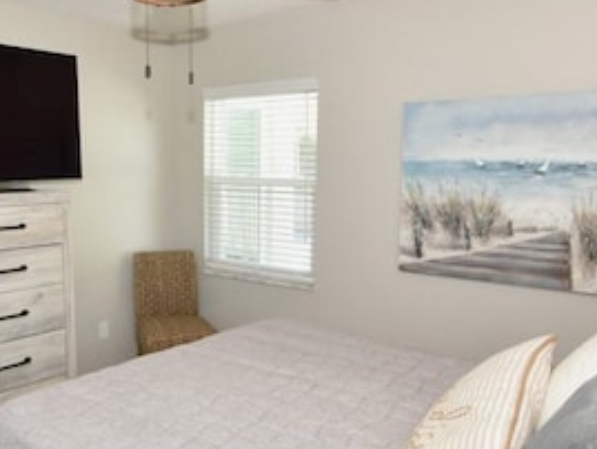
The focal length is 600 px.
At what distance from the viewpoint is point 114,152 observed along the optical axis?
12.8 feet

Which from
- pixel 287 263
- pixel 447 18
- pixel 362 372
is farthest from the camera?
pixel 287 263

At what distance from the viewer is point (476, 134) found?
314 centimetres

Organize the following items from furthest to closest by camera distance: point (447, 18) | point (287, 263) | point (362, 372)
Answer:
point (287, 263) > point (447, 18) > point (362, 372)

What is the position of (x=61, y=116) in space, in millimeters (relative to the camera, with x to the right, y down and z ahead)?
(-1450, -653, 3500)

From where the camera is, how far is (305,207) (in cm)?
379

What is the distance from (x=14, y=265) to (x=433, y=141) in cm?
226

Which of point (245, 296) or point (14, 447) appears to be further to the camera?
point (245, 296)

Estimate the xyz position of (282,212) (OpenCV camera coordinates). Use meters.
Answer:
(-0.12, -0.07, 3.86)

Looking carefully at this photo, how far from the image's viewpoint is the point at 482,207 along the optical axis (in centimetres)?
316

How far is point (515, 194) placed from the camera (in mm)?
3066

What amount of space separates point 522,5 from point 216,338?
6.90ft

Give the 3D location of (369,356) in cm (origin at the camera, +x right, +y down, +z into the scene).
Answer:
(28, 56, 258)

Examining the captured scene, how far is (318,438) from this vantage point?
5.94ft

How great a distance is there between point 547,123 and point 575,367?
1629 mm

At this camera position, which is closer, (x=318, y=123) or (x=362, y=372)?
(x=362, y=372)

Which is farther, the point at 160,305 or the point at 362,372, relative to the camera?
the point at 160,305

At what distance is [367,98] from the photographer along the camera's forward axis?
3471 mm

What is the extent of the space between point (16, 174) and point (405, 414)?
2.49 meters

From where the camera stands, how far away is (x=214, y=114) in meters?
4.07

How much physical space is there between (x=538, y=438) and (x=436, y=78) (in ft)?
7.42

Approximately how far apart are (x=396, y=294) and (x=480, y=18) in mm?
1469

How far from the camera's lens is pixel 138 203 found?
4.10 m
